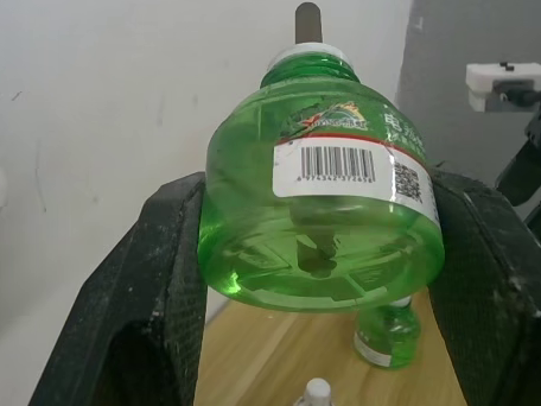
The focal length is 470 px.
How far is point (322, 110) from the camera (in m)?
0.081
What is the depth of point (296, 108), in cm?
8.3
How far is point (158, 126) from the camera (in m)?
0.313
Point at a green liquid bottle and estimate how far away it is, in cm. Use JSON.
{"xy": [320, 209], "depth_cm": 7.0}
